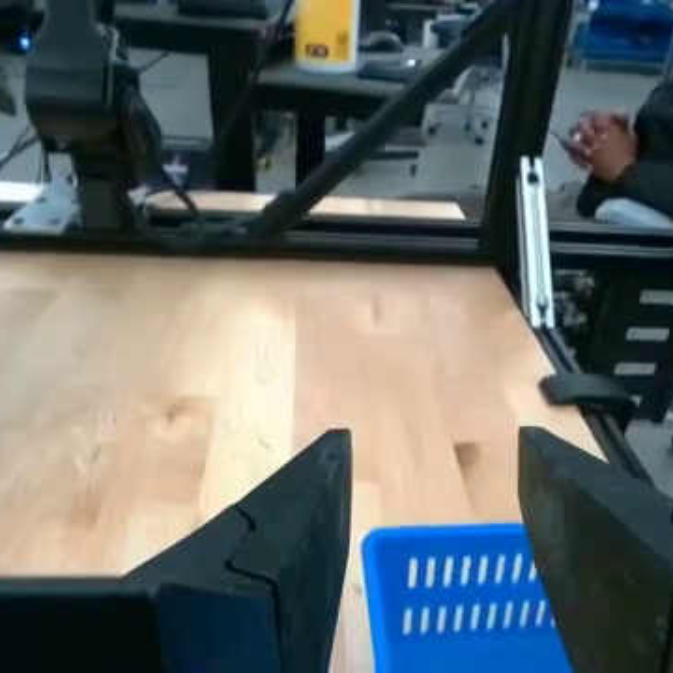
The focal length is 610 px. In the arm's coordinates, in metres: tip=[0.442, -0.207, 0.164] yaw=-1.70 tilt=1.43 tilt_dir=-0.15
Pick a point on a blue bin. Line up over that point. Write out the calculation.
Blue bin: pixel (462, 584)
Where the gripper would land: below the image
Gap right in the image ~ 0.037 m
Gap up in the image ~ 0.075 m
Image right, in the arm's axes = (cos(yaw), sin(yaw)) = (cos(-1.70), sin(-1.70)) = (-0.129, -0.992)
Image up, in the arm's axes = (-sin(yaw), cos(yaw)) = (0.992, -0.129)
Move = gap right * image right + gap up * image up = 0.037 * (-0.129, -0.992) + 0.075 * (0.992, -0.129) = (0.070, -0.046) m
New position = tip + move = (0.442, -0.207) + (0.070, -0.046) = (0.512, -0.253) m
Length of the move = sqrt(0.070**2 + (-0.046)**2) = 0.084 m
Already lined up (within 0.02 m)? 0.084 >= 0.02, so no
